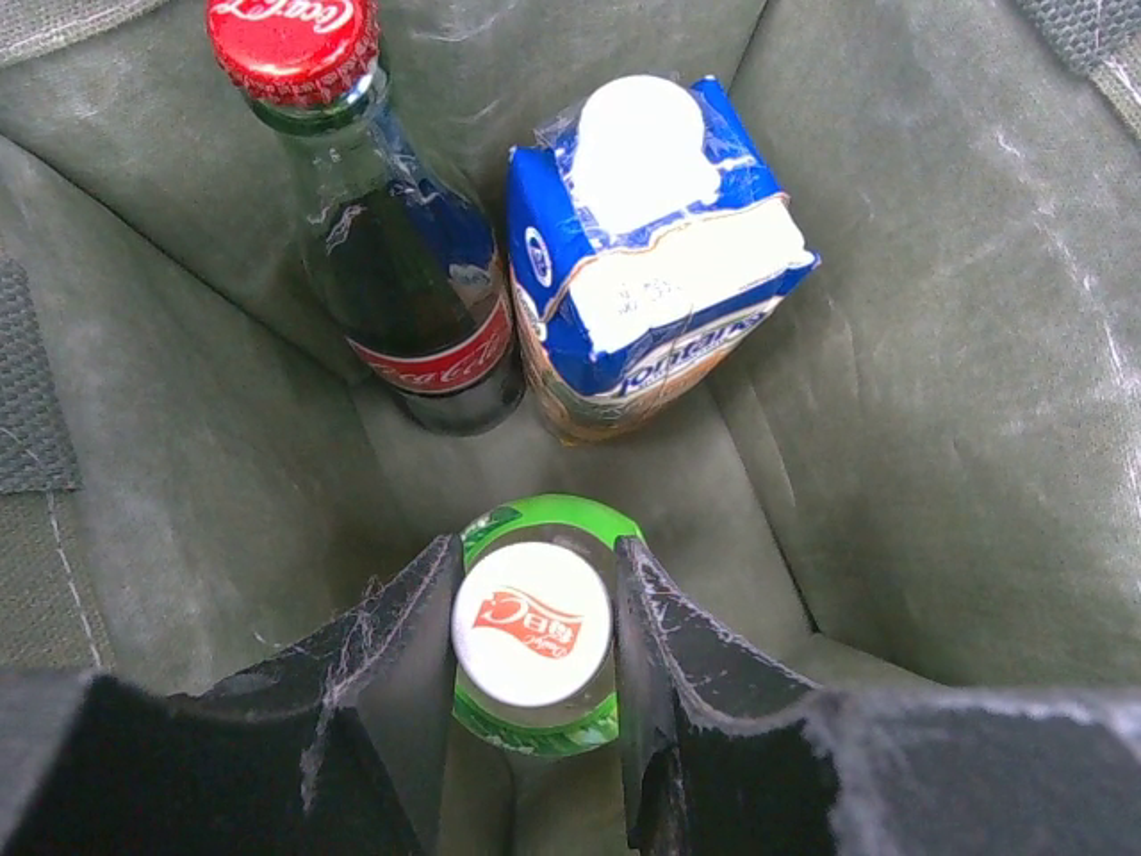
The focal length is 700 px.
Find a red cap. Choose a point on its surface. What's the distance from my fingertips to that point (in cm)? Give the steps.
Where the fingertips would meet: pixel (541, 550), depth ~ 14.8 cm
Red cap: pixel (291, 52), depth ~ 11.3 cm
Ahead = object depth - fingertip depth = 11.3 - 14.8 = -3.5 cm
Right of the fingertips ~ -3.9 cm
Down from the fingertips ~ -8.8 cm
Straight-line distance = sqrt(ahead**2 + right**2 + down**2) = sqrt((-3.5)**2 + (-3.9)**2 + (-8.8)**2) = 10.2 cm
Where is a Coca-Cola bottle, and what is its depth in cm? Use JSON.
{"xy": [402, 257], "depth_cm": 18.9}
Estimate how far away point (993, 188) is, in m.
0.163
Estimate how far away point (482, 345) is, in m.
0.237
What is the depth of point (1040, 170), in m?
0.150
